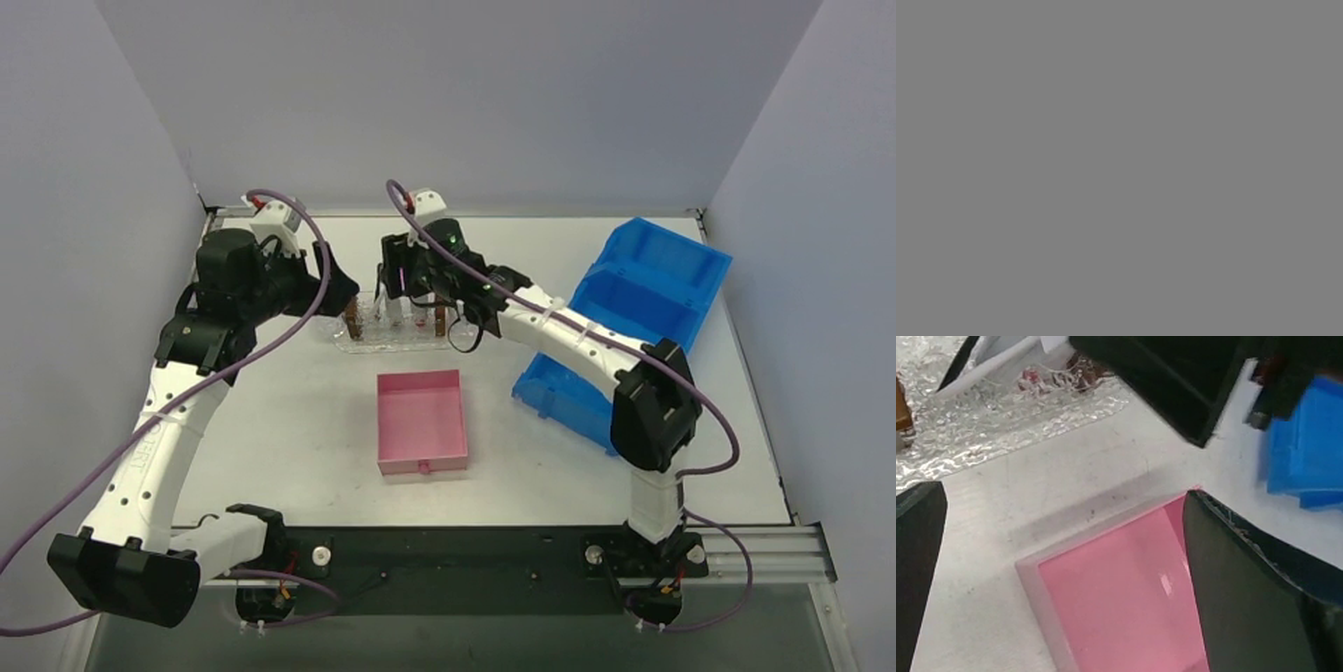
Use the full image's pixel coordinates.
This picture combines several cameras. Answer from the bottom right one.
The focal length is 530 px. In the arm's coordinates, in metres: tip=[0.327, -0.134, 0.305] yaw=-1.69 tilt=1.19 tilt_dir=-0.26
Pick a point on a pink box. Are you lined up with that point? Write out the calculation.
Pink box: at (1135, 633)
Where the gripper would land if lowered straight down: (957, 555)
Error right in the picture ≈ 0.151 m
Error up in the picture ≈ -0.060 m
Picture right, in the arm's axes = (cos(yaw), sin(yaw)) = (cos(-1.69), sin(-1.69)) = (-0.119, -0.993)
Picture up, in the arm's axes = (-sin(yaw), cos(yaw)) = (0.993, -0.119)
Move = error right × picture right + error up × picture up = 0.151 × (-0.119, -0.993) + (-0.060) × (0.993, -0.119) = (-0.078, -0.143) m
Goal = tip + move = (0.327, -0.134) + (-0.078, -0.143) = (0.249, -0.277) m
Length of the move = √((-0.078)² + (-0.143)²) = 0.163 m
Lined up (within 0.02 m)? 0.163 ≥ 0.02, so no
